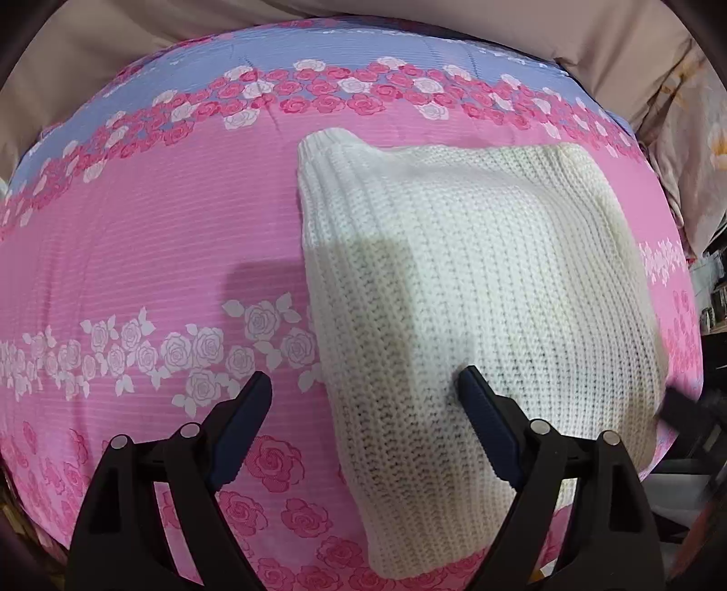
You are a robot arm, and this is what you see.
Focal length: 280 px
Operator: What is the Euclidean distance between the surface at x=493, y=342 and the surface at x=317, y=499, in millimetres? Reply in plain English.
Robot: Straight-line distance, the surface at x=493, y=342 to the surface at x=317, y=499: 145 millimetres.
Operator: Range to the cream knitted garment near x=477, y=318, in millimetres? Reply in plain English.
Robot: The camera is separated from the cream knitted garment near x=477, y=318 by 121 millimetres.
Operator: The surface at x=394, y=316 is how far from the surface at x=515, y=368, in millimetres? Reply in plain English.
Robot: Taking depth into account, the surface at x=515, y=368 and the surface at x=394, y=316 are 64 millimetres apart.
